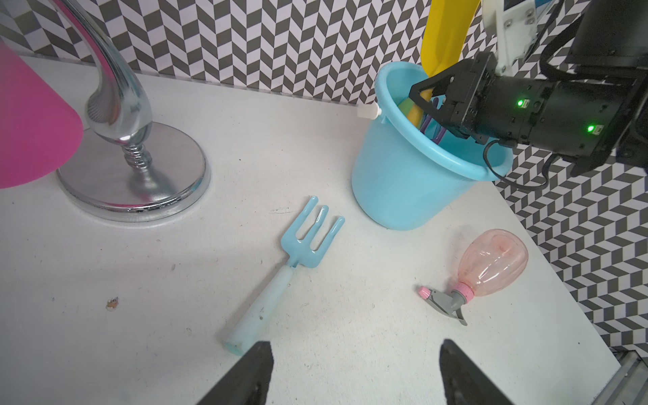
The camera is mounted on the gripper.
Horizontally, the pale blue bucket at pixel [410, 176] is offset from the gripper to the right.
Compared with the fingertips, the chrome stand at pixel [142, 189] sits off to the side by 242 mm left.
To bring the tool in line with the translucent pink spray bottle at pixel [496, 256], nudge it right.
To be level with the chrome stand, the gripper must still advance 198 mm.
The distance from the camera to the translucent pink spray bottle comes out to 380 mm.
The fingertips would come level with the pale blue bucket after a forward move of 229 mm.
